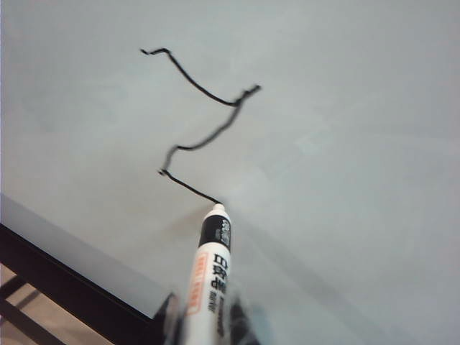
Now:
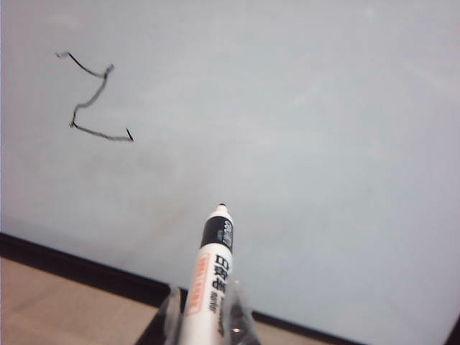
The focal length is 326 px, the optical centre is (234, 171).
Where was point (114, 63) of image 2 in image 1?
[260, 83]
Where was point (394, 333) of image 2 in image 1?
out of view
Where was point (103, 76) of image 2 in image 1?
[232, 102]
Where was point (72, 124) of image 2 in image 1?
[162, 172]
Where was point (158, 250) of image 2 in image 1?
out of view
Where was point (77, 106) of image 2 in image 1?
[176, 147]
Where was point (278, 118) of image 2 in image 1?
out of view
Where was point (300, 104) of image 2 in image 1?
out of view
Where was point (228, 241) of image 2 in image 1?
moved
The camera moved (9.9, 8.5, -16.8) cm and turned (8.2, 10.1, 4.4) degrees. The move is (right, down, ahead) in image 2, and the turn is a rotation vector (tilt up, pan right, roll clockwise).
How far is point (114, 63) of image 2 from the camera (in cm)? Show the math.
Same point in image 1: (260, 83)
Lens distortion: small
Without the rotation = (260, 83) rotated by (-8.2, -10.1, -4.4) degrees = (198, 132)
Parallax in x = 198 - 114 = 84 px
Pixels from centre = 198 - 234 = -36 px
Depth = (focal length × move right - pixels from centre × move ahead) / parallax = (326 × 9.9 - (-36) × (-16.8)) / 84 = (3227.4 - 604.8) / 84 = 2622.6 / 84 = 31.2 cm
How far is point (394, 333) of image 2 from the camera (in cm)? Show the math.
Same point in image 1: out of view, so can't triangulate
Depth by eye ≈ 33.4 cm
